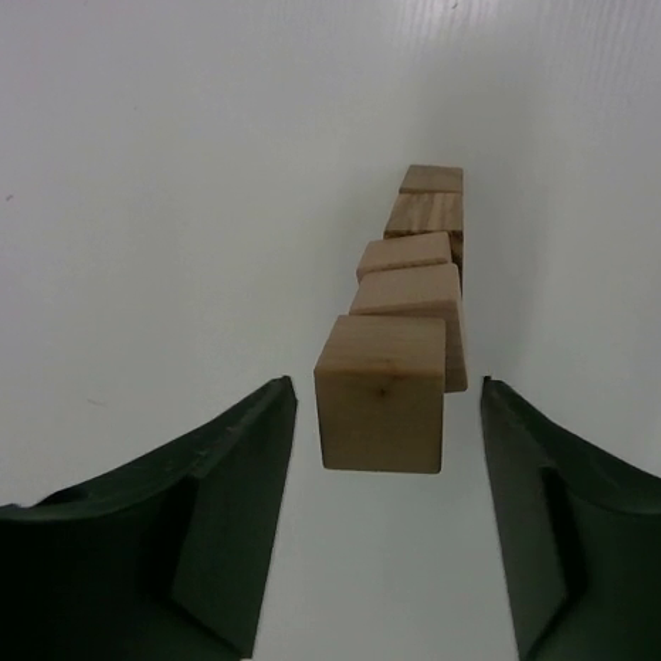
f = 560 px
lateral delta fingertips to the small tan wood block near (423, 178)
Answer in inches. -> 0.6 inches to the right.
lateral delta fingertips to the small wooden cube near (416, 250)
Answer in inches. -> 0.4 inches to the right.
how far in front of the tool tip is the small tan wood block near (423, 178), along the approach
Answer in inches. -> About 6.0 inches.
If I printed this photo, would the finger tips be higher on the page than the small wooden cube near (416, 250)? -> No.
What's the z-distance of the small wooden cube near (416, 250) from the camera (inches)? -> About 7.4 inches.
